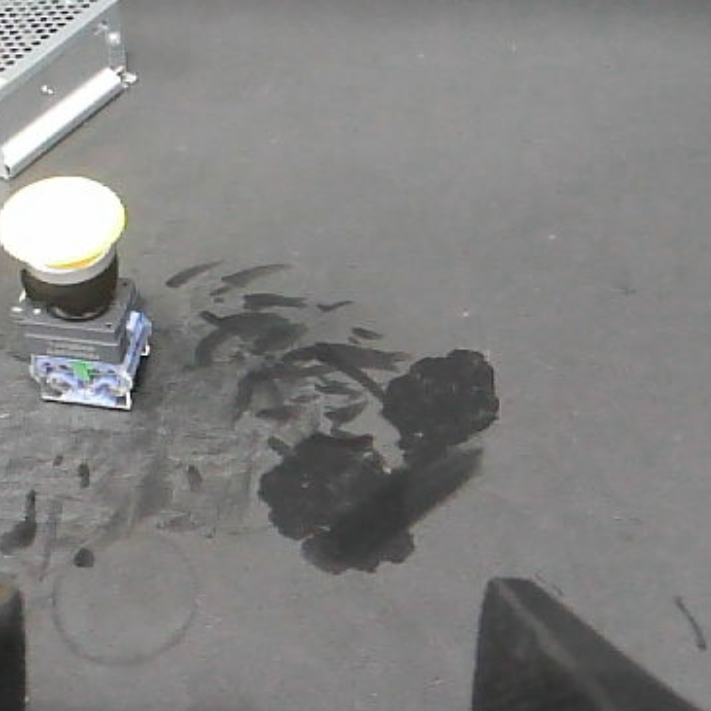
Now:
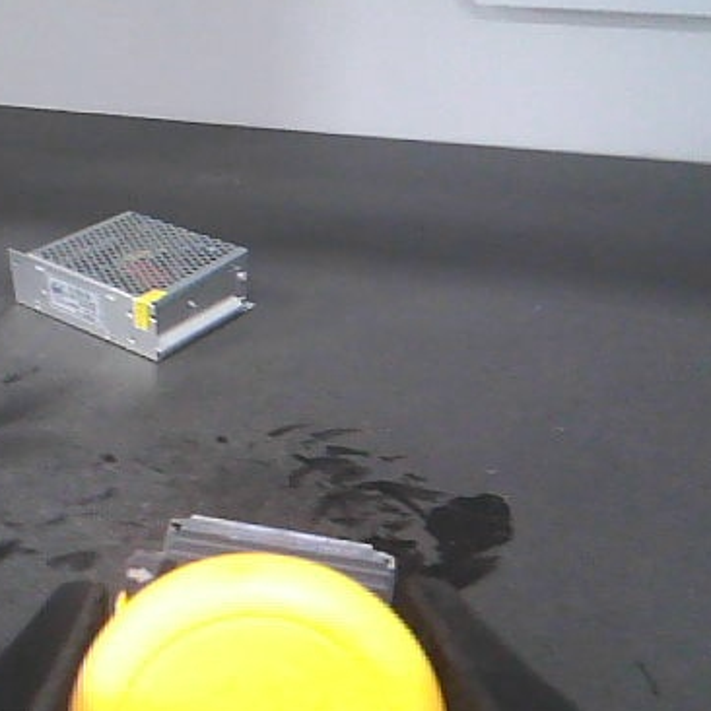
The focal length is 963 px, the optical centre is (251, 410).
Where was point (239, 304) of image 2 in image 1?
[116, 79]
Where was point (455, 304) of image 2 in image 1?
[405, 51]
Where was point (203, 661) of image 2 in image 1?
moved
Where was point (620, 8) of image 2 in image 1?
out of view
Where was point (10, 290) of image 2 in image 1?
out of view
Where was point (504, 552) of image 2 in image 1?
[489, 441]
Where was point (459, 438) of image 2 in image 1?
[421, 264]
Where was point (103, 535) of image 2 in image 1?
out of view
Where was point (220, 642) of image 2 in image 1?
moved
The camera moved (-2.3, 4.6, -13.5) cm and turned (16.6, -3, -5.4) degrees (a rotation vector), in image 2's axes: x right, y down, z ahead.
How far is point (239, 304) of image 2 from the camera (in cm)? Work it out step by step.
In image 1: (116, 79)
Lens distortion: small
Without the rotation = (116, 79) rotated by (-16.6, 3, 5.4) degrees = (190, 363)
Disparity in y = 363 - 304 = 59 px
Pixels from centre = 363 - 410 = -47 px
Depth = (focal length × move down - pixels from centre × move ahead) / disparity = (963 × 4.6 - (-47) × (-13.5)) / 59 = (4429.8 - 634.5) / 59 = 3795.3 / 59 = 64.3 cm
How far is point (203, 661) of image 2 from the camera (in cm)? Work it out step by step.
In image 1: it moved, so can't triangulate
Estimated depth ≈ 9.1 cm
